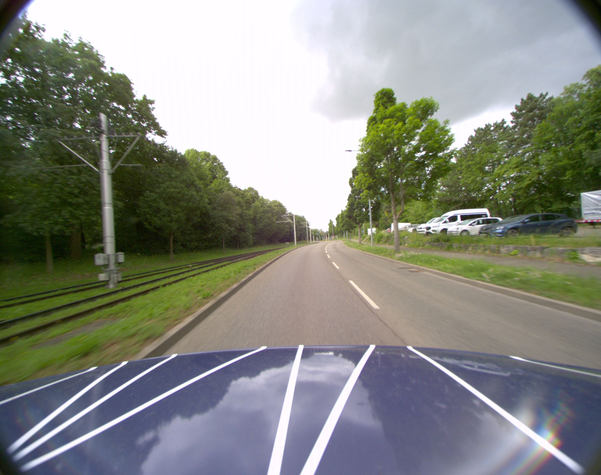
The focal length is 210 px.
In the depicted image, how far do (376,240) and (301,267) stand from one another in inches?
941

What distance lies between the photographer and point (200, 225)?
3239 cm

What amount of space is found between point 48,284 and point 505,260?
913 inches

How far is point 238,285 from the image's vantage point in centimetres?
713

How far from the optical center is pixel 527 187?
25852 mm

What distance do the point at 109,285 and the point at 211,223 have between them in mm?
21848

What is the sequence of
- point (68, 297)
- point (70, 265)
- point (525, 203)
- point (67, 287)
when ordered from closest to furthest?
point (68, 297) → point (67, 287) → point (70, 265) → point (525, 203)

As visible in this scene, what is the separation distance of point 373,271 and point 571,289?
605cm

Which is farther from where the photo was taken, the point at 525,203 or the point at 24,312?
the point at 525,203

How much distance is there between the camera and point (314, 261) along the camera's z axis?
50.3ft

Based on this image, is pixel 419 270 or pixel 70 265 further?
pixel 70 265

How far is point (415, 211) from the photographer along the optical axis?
58633 mm

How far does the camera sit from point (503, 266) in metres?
8.35

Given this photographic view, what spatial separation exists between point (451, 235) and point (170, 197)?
23.1 m

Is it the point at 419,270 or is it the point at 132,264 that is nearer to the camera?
the point at 419,270

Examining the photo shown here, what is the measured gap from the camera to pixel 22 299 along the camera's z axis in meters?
8.88

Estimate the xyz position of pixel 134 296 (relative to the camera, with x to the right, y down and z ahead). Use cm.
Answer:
(-676, 227, 855)

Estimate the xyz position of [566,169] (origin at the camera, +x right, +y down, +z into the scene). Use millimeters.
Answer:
(25953, -6906, 20655)

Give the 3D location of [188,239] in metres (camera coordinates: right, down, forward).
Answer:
(-15.26, -0.08, 28.43)

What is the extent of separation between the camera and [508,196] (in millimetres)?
24915

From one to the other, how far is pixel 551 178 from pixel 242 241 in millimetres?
47627

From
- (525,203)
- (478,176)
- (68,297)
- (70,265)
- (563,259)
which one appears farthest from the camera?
(478,176)

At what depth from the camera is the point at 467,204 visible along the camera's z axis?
128ft
